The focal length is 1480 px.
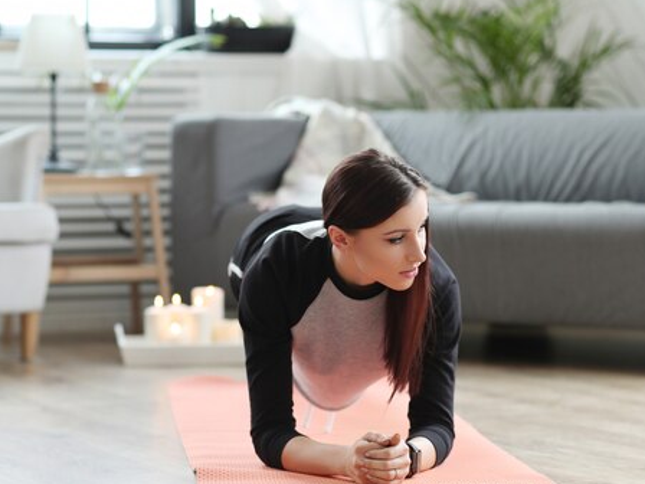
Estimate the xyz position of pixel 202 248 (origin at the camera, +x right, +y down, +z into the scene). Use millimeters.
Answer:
(-346, 19, 4267)

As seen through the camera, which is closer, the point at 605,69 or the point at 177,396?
the point at 177,396

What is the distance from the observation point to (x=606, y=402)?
3.21 m

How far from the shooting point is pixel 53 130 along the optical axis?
458cm

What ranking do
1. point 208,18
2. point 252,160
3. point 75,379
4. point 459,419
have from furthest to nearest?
1. point 208,18
2. point 252,160
3. point 75,379
4. point 459,419

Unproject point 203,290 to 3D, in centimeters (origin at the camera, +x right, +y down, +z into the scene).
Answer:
(-32, 13, 399)

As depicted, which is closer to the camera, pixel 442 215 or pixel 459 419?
pixel 459 419

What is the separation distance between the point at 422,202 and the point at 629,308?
1562 mm

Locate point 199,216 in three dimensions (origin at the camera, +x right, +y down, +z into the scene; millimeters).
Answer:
(-355, -73, 4273)

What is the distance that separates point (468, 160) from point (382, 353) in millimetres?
2069

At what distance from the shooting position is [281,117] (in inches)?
172

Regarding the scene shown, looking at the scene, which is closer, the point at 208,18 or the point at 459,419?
the point at 459,419

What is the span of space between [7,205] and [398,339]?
174 centimetres

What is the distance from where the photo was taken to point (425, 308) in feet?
7.47

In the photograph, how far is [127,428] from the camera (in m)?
2.91

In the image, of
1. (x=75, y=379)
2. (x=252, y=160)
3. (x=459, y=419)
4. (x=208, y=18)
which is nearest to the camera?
(x=459, y=419)

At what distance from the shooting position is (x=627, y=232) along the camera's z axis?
358 centimetres

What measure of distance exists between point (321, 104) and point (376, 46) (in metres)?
0.63

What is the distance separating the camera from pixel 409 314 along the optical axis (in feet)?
7.45

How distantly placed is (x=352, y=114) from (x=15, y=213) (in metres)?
1.18

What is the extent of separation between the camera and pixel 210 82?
4.96 meters

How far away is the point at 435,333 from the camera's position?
2.34 metres

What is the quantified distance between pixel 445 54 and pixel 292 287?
8.60 feet
